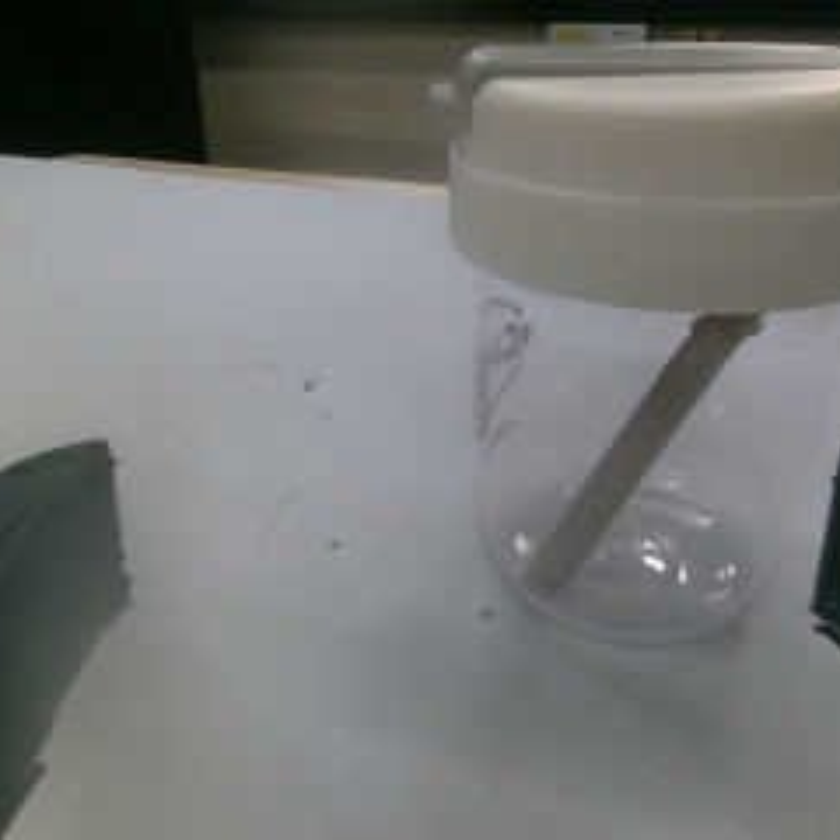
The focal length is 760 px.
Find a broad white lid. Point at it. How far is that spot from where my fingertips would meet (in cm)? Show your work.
Where the fingertips would meet: at (461, 463), depth ~ 11.2 cm
Broad white lid: at (698, 190), depth ~ 10.6 cm
Forward = object depth - fingertip depth = 10.6 - 11.2 = -0.6 cm
Right of the fingertips ~ 3.3 cm
Down from the fingertips ~ -3.8 cm
Straight-line distance = sqrt(forward**2 + right**2 + down**2) = sqrt((-0.6)**2 + 3.3**2 + (-3.8)**2) = 5.1 cm
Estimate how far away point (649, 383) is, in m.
0.136
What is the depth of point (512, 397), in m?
0.154
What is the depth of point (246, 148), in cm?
149.0
